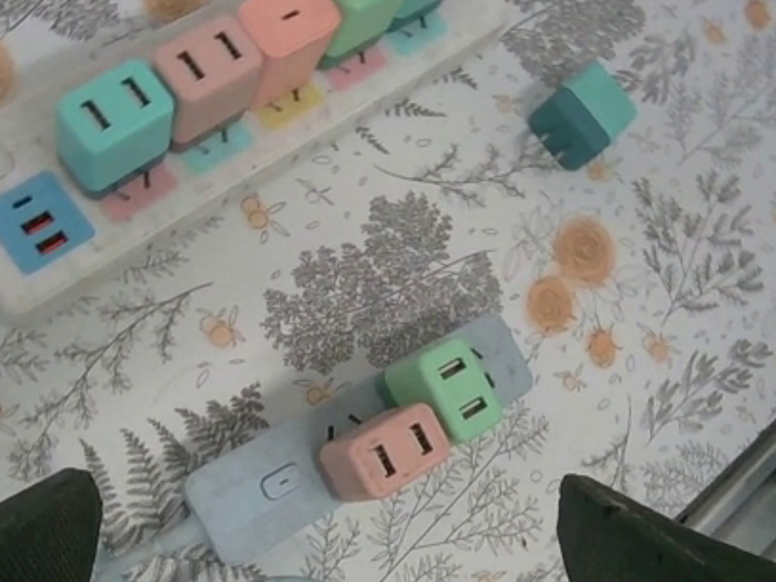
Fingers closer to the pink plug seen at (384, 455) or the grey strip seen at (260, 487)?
The pink plug

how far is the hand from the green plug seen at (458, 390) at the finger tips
About 16.0 centimeters

